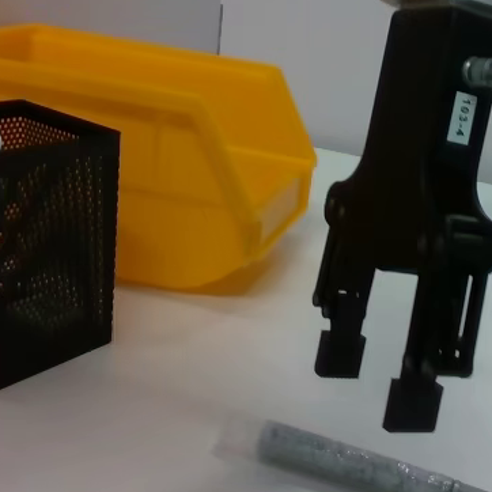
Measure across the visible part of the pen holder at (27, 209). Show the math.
True size ≈ 13.3 cm
Edges: (29, 103), (29, 375)
Apparent size = 375 − 103 = 272 px
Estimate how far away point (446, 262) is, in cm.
25.8
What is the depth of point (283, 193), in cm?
51.0
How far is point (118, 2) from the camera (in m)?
0.692
